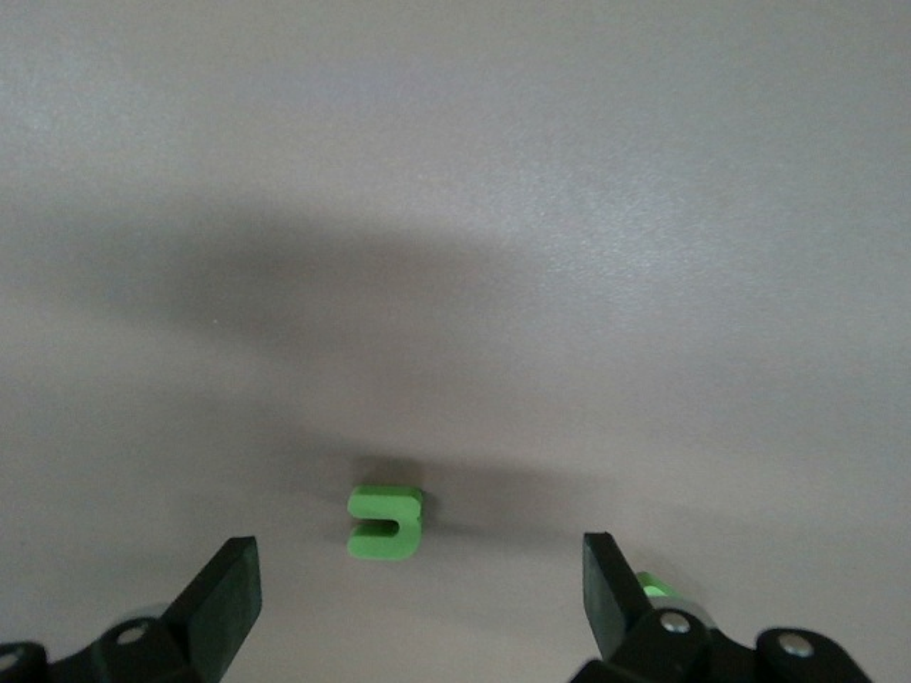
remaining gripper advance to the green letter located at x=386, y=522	2.5 cm
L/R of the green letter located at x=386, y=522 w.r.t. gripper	left
